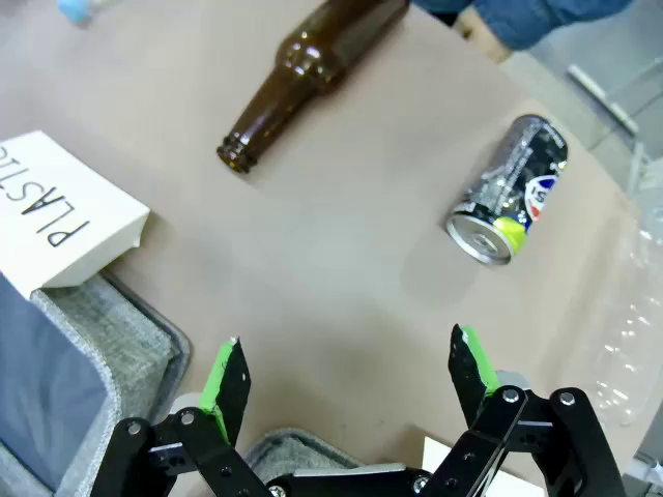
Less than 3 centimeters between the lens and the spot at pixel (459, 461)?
no
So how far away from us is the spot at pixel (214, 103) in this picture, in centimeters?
25 centimeters
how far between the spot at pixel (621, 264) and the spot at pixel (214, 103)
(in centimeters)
38 centimeters
